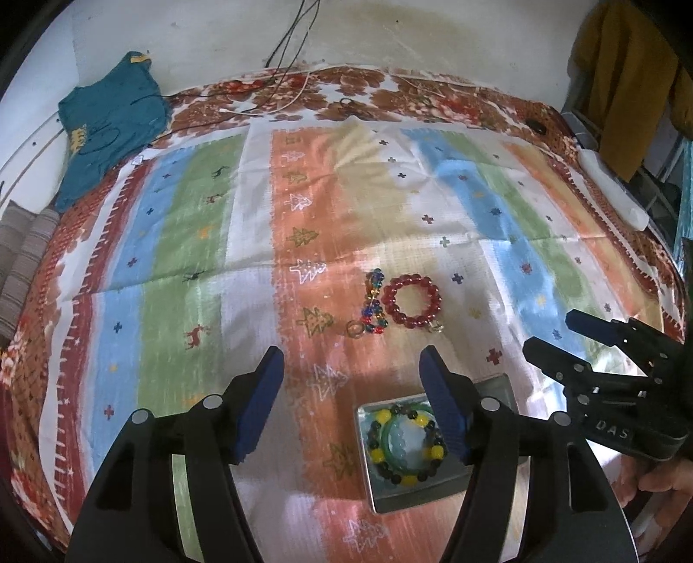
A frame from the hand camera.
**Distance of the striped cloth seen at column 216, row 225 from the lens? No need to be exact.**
34 centimetres

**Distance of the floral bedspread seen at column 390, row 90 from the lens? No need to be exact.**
67 centimetres

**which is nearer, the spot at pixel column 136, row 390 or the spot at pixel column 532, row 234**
the spot at pixel column 136, row 390

